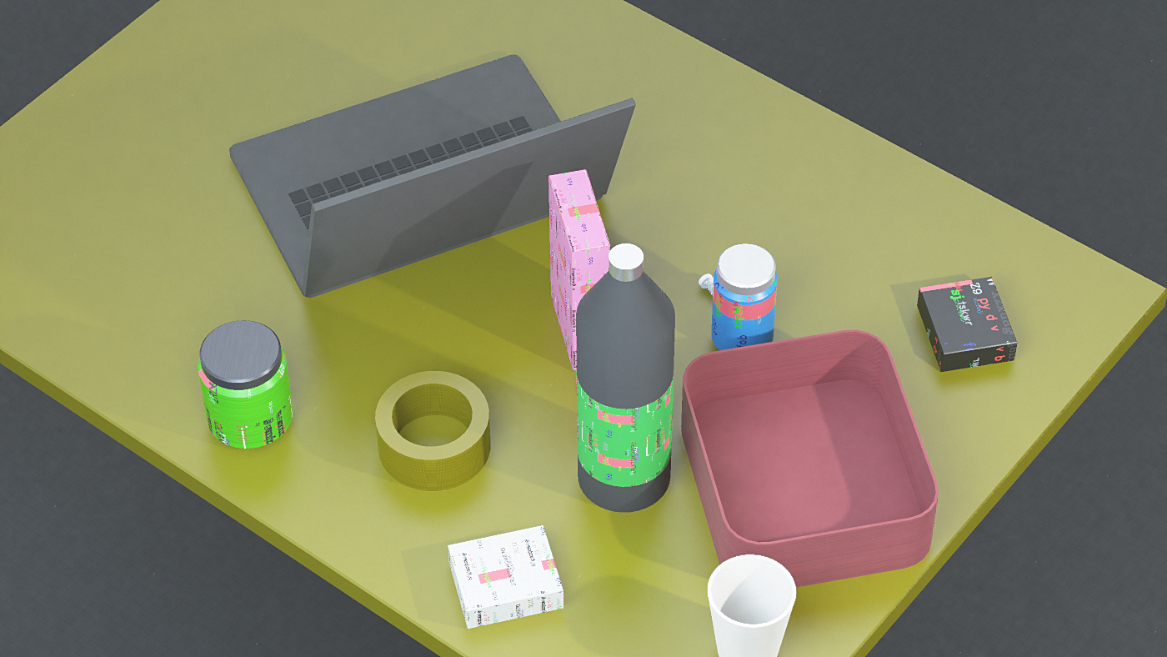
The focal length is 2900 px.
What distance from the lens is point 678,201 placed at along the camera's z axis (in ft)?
9.74

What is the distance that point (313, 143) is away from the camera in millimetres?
3008

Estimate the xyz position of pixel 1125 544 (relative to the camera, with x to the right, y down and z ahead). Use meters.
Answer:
(0.642, 0.256, 3.428)

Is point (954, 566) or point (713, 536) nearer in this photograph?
point (713, 536)

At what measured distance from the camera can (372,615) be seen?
3368 millimetres

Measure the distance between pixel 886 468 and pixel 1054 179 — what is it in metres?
1.17

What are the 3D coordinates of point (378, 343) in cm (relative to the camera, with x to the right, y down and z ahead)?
(-20.1, 1.4, 284.8)

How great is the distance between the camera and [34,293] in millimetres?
2893

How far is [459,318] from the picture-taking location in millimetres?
2869

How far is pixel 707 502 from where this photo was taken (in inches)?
105.76

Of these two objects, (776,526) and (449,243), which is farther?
(449,243)

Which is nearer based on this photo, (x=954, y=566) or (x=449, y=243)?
(x=449, y=243)

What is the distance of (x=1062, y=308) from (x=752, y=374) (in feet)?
1.09

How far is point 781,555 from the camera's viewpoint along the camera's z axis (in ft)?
8.57

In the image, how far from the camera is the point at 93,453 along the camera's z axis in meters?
3.52

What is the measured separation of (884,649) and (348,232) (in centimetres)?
92.5

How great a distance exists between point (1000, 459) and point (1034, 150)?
3.839 feet
